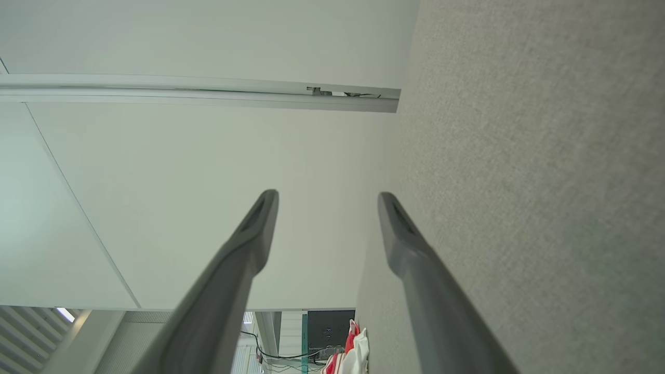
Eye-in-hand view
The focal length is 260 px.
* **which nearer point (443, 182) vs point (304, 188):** point (443, 182)
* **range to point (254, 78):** 24.7 in
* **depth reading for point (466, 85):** 7.8 in
